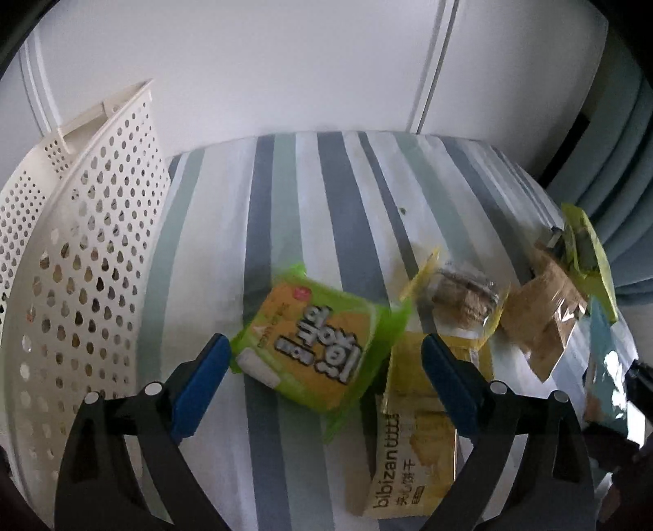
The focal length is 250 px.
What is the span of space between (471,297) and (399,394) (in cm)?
8.0

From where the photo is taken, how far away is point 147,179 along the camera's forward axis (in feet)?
0.513

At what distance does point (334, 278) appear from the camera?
0.169m

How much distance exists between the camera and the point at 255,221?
18.9 centimetres

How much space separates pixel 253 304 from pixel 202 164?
0.166 meters

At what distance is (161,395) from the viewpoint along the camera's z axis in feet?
0.200

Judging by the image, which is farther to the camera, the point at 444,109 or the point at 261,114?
the point at 444,109

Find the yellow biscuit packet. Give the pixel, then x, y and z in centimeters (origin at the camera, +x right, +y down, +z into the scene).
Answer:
[412,454], at (4.8, 10.2, 10.4)

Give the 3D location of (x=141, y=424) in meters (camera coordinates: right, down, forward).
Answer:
(-0.052, 0.045, 0.047)

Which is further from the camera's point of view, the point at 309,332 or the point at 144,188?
the point at 144,188

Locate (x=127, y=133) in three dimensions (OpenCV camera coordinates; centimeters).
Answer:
(-13.2, -8.9, 11.1)

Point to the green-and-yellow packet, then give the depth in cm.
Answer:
[314,339], 11.3 cm

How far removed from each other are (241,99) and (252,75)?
1.13 inches

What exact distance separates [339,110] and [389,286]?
206mm

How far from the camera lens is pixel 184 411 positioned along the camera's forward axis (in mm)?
62

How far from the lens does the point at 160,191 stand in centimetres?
18.4

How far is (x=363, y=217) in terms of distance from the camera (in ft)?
0.654

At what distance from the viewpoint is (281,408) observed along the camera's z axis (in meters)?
0.124

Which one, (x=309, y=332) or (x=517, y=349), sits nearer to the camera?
(x=309, y=332)
